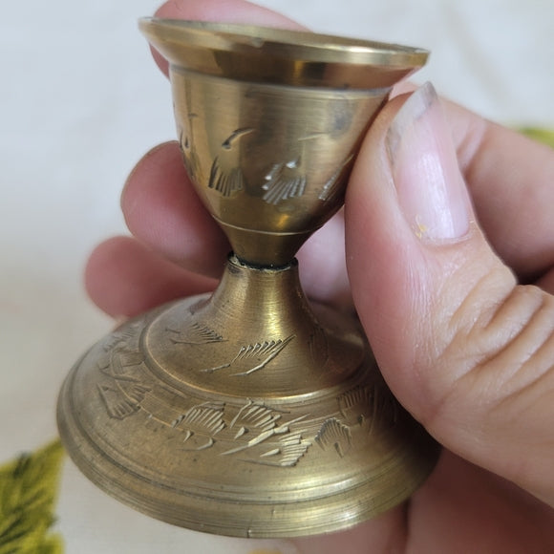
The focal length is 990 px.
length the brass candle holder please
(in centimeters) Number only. 5.9
